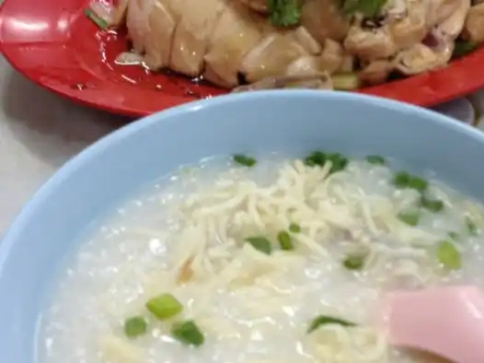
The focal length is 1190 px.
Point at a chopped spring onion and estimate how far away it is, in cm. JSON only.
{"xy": [328, 321], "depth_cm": 35.4}
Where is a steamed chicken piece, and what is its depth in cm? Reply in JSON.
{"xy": [272, 56], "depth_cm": 46.8}
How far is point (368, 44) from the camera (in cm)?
46.1
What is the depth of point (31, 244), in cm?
35.1
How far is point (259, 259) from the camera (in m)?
0.364
